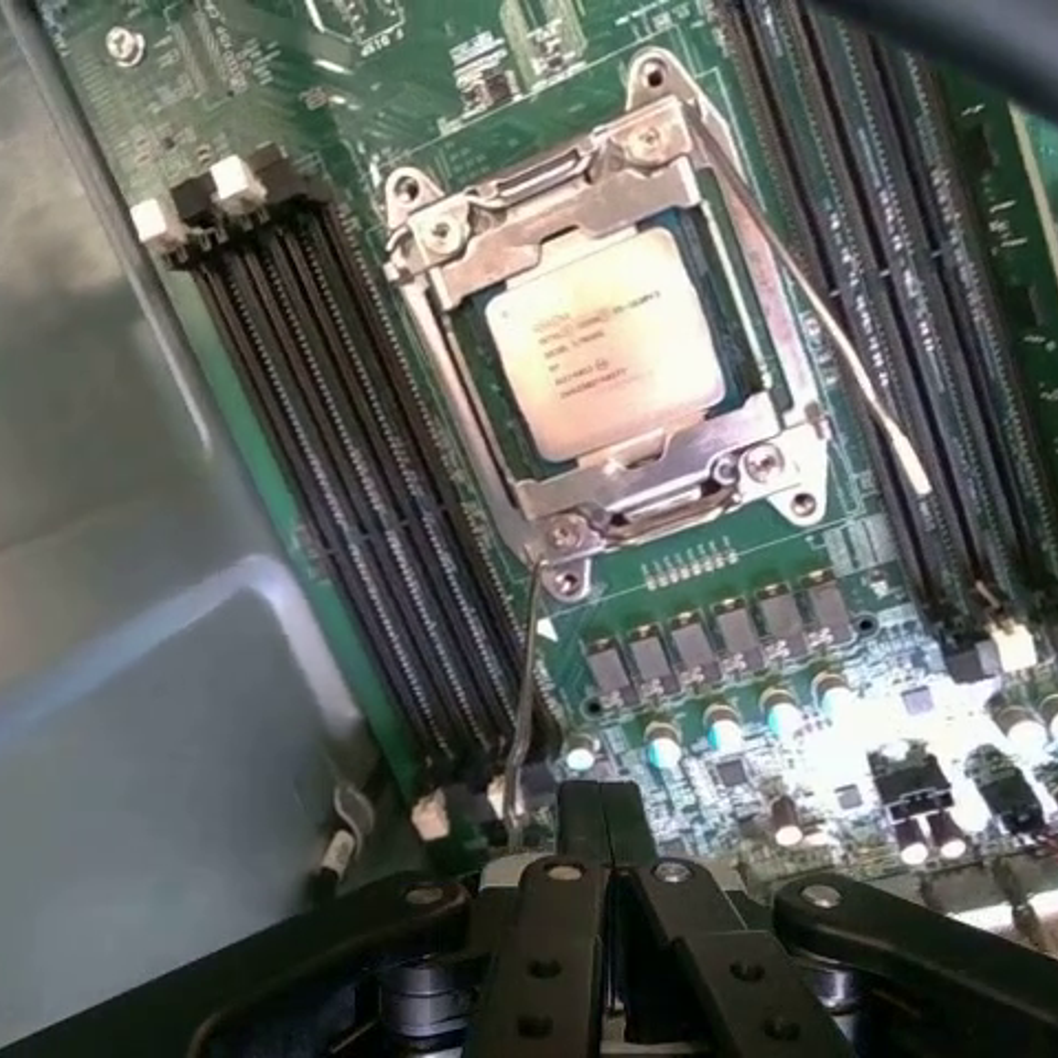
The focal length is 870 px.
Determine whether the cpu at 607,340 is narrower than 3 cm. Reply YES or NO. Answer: NO
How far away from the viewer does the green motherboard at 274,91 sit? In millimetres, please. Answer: 186 mm
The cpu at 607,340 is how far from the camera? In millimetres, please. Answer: 181 mm
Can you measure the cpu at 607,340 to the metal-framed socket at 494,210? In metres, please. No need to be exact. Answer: 0.04 m
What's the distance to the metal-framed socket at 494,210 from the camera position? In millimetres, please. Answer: 181 mm
